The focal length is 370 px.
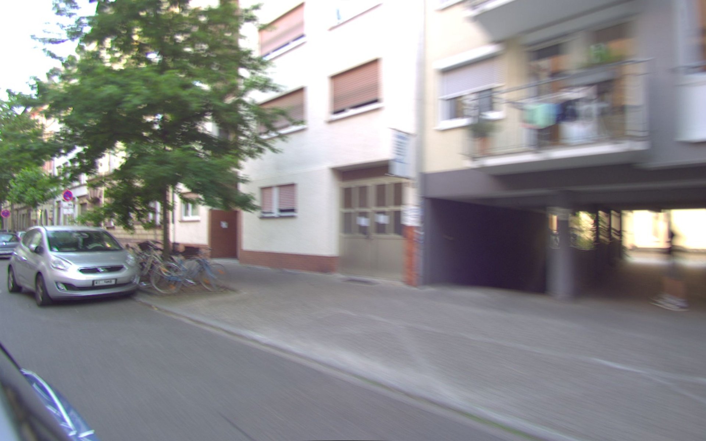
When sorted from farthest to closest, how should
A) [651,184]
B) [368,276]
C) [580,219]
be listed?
[580,219] → [368,276] → [651,184]

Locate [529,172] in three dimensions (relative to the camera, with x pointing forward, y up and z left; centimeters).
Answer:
(724, 89, -359)

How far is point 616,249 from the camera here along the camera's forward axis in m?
24.6

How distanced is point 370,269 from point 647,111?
6733mm

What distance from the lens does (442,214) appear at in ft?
30.5

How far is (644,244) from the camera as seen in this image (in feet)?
74.4

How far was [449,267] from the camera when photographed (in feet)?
31.3

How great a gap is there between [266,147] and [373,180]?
472 centimetres

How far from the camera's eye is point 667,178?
19.2ft

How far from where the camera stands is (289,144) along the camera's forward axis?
40.0 feet

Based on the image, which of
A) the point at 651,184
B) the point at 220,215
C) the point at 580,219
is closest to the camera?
the point at 651,184

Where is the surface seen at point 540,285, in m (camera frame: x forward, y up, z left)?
(16.12, -2.84, -8.49)

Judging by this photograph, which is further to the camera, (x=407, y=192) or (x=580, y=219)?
(x=580, y=219)

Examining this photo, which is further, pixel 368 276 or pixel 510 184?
pixel 368 276

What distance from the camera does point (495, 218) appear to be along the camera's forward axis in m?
12.1

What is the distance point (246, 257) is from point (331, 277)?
15.1 feet

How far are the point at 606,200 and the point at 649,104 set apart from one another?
5.52 m

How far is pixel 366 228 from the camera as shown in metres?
12.2

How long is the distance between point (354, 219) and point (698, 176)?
7255mm

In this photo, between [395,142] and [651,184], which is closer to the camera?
[651,184]

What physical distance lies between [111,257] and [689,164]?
10.7 meters

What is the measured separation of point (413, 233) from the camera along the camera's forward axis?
889cm

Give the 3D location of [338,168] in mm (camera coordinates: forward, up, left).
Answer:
(10985, 1485, 264)
